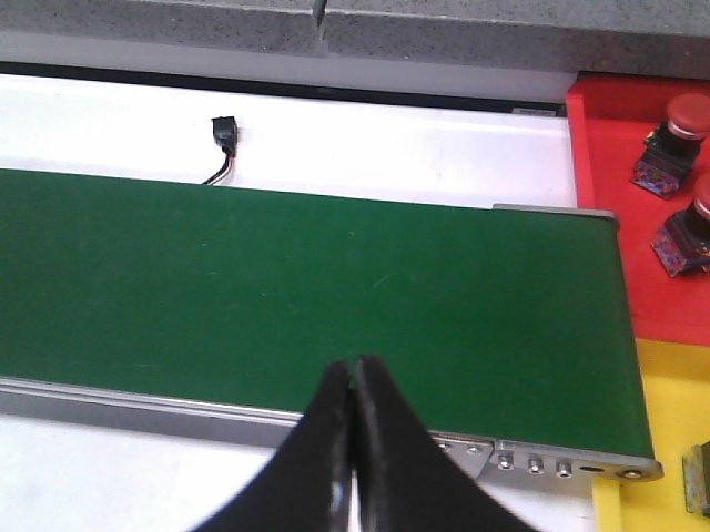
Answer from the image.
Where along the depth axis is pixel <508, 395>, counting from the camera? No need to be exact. 11 in
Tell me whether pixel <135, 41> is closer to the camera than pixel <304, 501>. No
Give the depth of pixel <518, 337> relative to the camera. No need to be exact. 12 in
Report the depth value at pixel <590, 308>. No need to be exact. 12 in
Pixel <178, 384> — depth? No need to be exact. 12 in
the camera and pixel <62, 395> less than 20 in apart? Yes
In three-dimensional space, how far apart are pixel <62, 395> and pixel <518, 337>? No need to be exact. 10 in
